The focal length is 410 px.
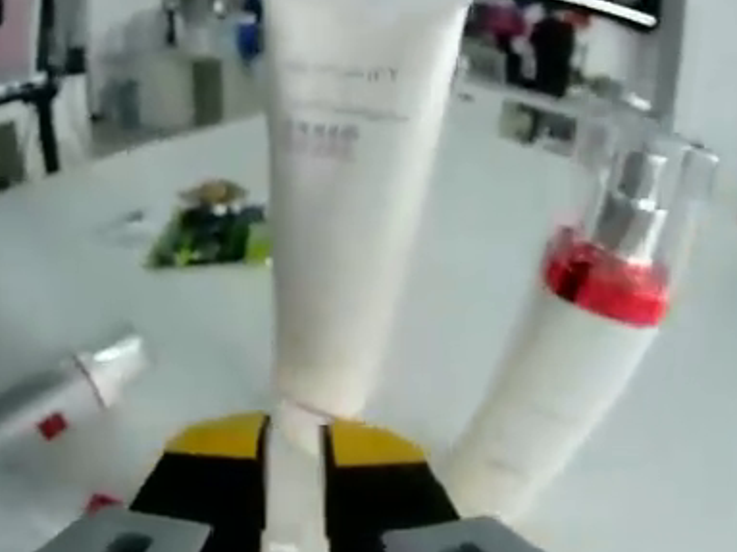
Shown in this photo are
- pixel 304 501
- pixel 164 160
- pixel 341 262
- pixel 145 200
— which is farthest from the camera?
pixel 164 160

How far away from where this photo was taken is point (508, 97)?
2049mm

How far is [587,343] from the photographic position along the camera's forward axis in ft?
0.312

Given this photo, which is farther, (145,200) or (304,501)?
(145,200)

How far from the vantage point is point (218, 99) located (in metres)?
2.763

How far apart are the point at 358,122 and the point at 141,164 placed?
1.577ft

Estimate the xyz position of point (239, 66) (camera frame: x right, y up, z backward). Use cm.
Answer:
(-88.8, 150.1, -253.7)

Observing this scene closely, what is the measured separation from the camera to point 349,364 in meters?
0.144

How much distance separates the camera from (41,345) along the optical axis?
0.188 meters

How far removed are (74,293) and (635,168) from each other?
1.036 ft

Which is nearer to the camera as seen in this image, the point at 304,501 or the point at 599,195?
the point at 599,195

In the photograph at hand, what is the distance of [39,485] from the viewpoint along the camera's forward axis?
12.1 cm

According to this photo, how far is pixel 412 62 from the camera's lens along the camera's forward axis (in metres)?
0.094

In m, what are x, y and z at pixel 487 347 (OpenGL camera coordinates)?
(0.079, -0.047, -0.259)

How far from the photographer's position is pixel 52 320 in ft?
0.682

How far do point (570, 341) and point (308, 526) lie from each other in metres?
0.123

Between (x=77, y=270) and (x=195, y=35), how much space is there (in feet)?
10.672
